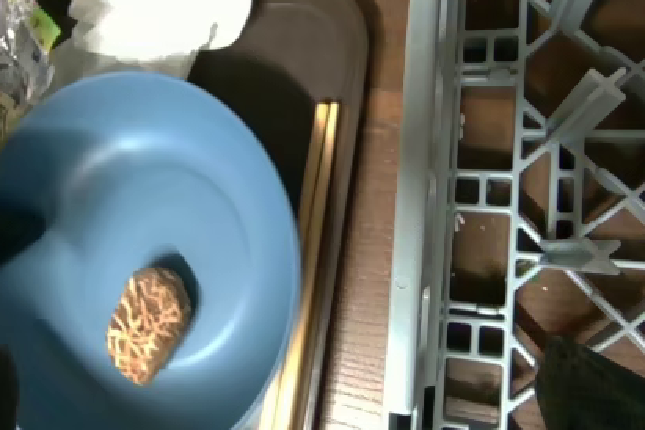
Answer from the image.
Prompt: how far left-right is the brown tray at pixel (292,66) relative to the hand
Response: It comes to 0.6 centimetres right.

Prompt: What's the vertical misalignment between the gripper heading and the brown tray, seen in the wrist cam?
Response: Estimate: 1.9 centimetres up.

Prompt: gripper pushed 40 centimetres where it points... still short of the brown tray? Reply YES or NO.
Response: NO

